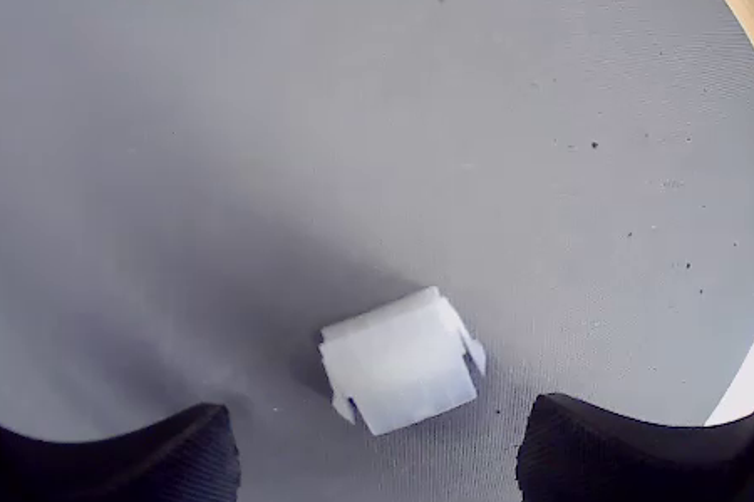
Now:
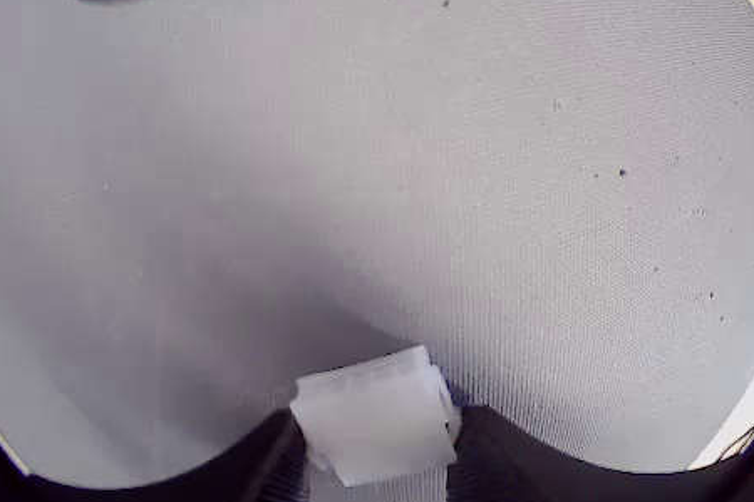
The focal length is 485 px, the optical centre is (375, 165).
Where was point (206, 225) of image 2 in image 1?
[231, 184]
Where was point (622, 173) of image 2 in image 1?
[594, 145]
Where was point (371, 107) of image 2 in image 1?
[377, 85]
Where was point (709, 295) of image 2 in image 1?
[685, 265]
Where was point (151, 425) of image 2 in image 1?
[162, 385]
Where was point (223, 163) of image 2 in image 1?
[248, 130]
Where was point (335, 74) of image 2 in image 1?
[348, 56]
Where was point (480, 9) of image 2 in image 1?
[470, 5]
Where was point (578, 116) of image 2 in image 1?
[555, 97]
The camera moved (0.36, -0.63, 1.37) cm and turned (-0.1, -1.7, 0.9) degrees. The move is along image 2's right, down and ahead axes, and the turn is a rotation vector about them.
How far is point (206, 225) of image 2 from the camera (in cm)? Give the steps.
In image 1: (231, 184)
Lens distortion: too large to triangulate
Estimated depth ~ 7.8 cm
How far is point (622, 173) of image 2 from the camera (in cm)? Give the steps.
In image 1: (594, 145)
Lens distortion: too large to triangulate
Estimated depth ~ 7.9 cm
